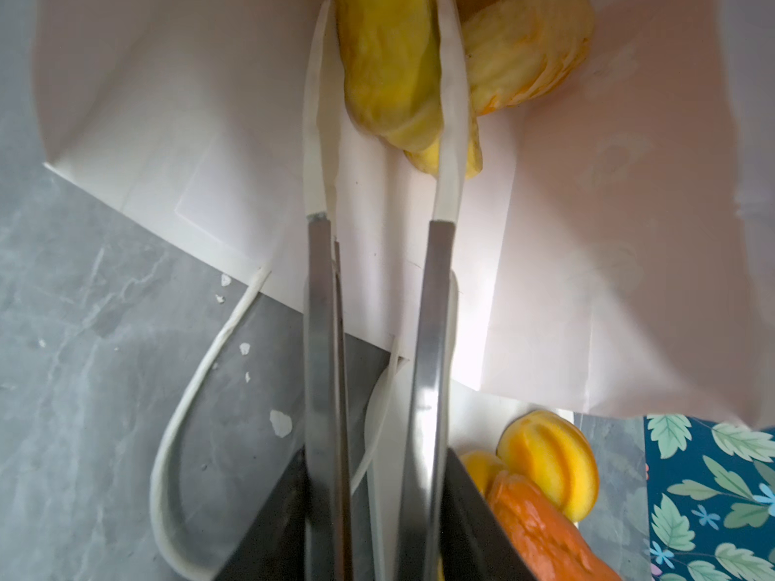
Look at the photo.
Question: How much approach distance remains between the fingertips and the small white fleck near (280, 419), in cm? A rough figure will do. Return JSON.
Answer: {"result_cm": 4}

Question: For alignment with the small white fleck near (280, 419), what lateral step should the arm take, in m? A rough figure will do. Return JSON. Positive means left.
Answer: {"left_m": 0.04}

